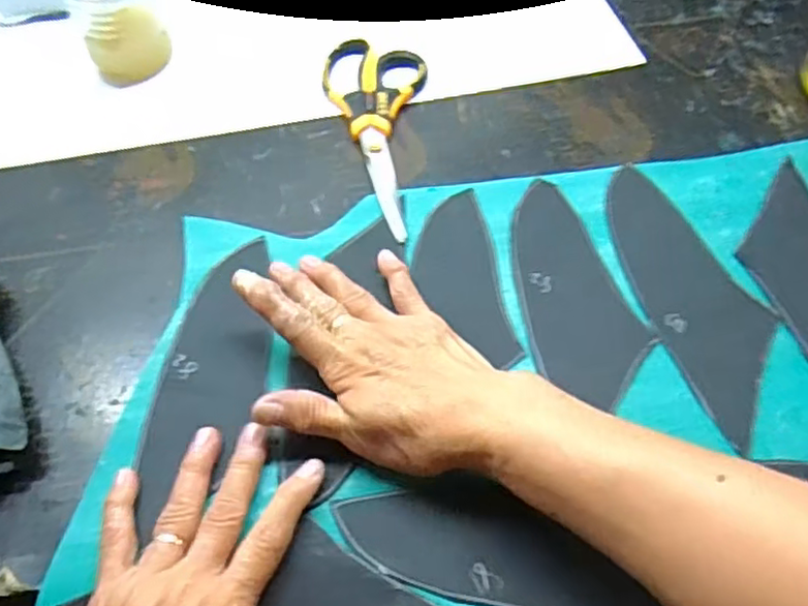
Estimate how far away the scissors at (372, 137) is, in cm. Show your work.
Edges: (418, 54), (395, 239)
True size parallel to the image plane ≈ 13.5 cm
Size in the image = sqrt((418 - 395)^2 + (239 - 54)^2) = 186 px
Focal length ≈ 690 px
Depth = focal length * true size / size in the image = 690 * 13.5 / 186 = 50.1 cm
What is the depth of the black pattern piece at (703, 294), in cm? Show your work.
Edges: (612, 179), (757, 399)
True size parallel to the image plane ≈ 16.4 cm
Size in the image = sqrt((757 - 612)^2 + (399 - 179)^2) = 263 px
Depth = focal length * true size / size in the image = 690 * 16.4 / 263 = 43.0 cm
